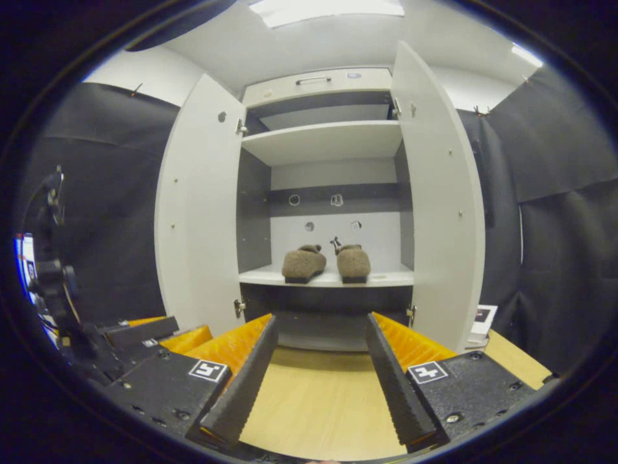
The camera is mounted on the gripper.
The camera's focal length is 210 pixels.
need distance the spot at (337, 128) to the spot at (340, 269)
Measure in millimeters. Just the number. 430
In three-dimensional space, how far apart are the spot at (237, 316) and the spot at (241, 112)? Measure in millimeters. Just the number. 693
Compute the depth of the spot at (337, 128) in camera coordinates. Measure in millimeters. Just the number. 515
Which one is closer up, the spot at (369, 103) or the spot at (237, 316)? spot at (237, 316)
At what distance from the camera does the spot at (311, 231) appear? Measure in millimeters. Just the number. 752
